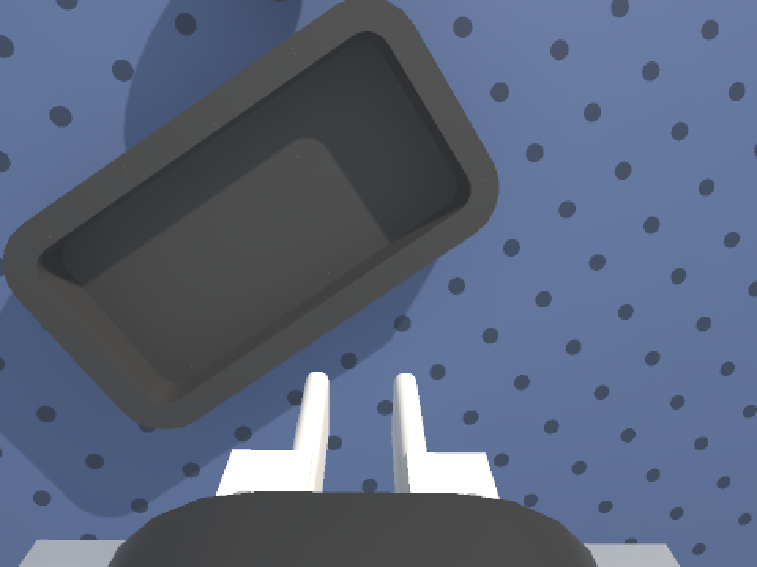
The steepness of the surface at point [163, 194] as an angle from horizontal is 0°.
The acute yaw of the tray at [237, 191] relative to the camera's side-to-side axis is 33°.
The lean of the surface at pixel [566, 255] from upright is 90°.
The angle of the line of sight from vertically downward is 16°.
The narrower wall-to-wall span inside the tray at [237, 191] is 5 cm.
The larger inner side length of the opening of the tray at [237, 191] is 11 cm.
